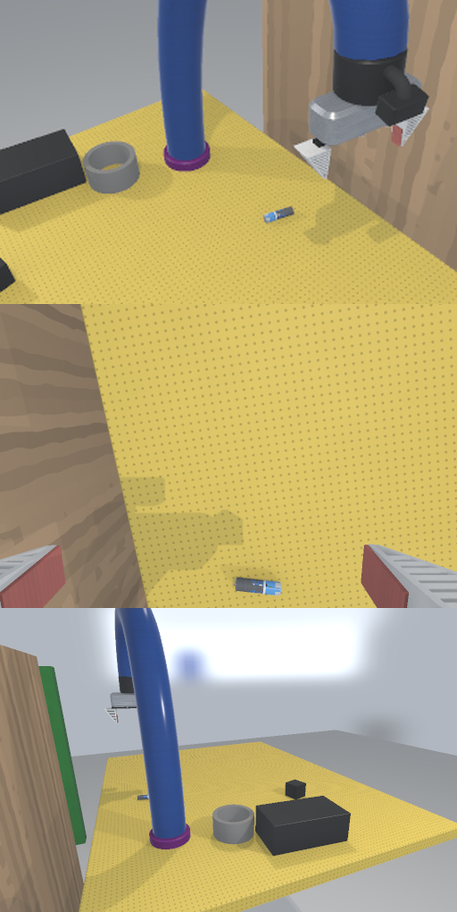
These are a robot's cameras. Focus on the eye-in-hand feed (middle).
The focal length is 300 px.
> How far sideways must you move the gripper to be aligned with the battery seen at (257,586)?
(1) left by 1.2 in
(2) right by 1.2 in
(2)
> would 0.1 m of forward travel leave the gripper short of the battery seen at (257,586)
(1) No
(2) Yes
(2)
